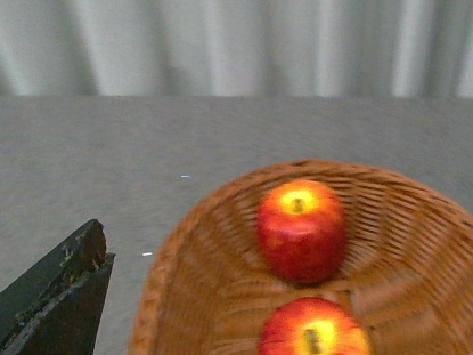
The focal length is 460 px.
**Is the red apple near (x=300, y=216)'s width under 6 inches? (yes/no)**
Yes.

